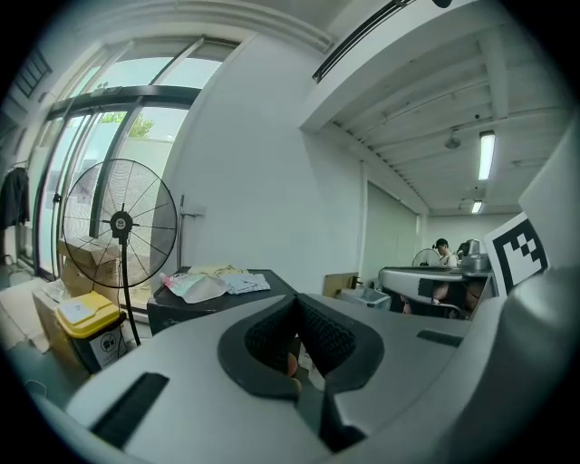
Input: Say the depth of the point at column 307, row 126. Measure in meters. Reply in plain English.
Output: Along the camera's viewing axis, the point at column 307, row 126 is 1.334 meters out.
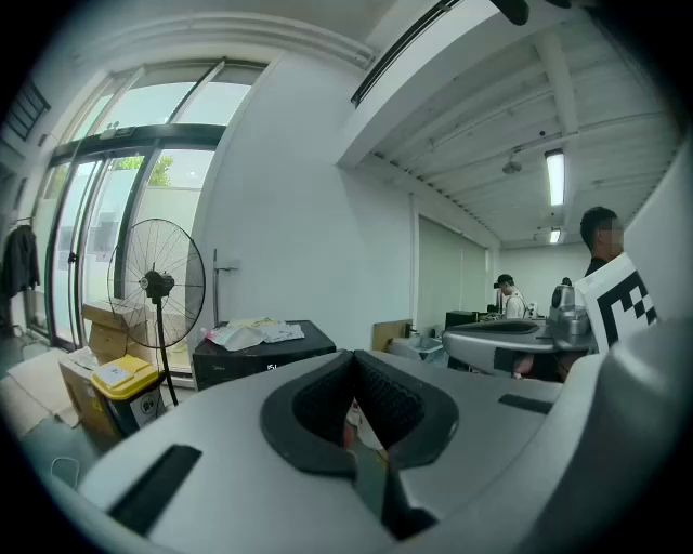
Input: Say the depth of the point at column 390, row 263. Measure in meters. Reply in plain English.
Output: Along the camera's viewing axis, the point at column 390, row 263 is 1.859 meters out.
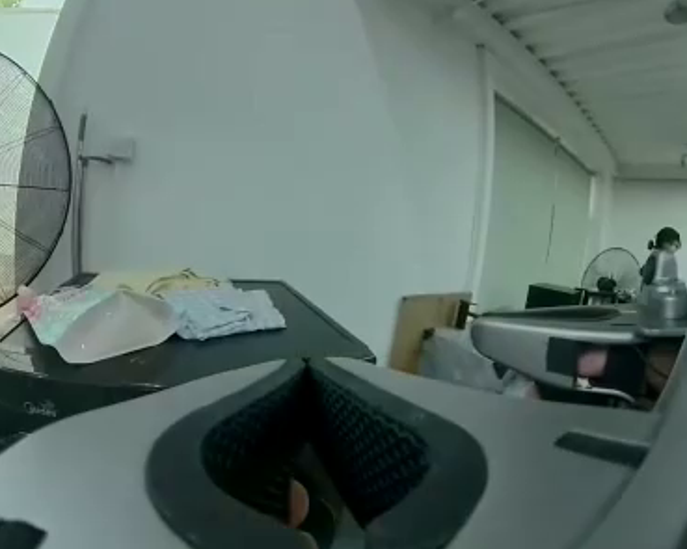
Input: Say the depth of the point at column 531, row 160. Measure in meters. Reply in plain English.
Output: Along the camera's viewing axis, the point at column 531, row 160 is 2.411 meters out.
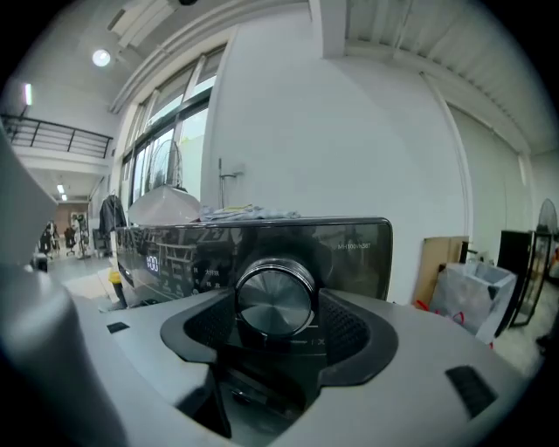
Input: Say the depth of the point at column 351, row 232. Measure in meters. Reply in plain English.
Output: Along the camera's viewing axis, the point at column 351, row 232 is 0.096 meters out.
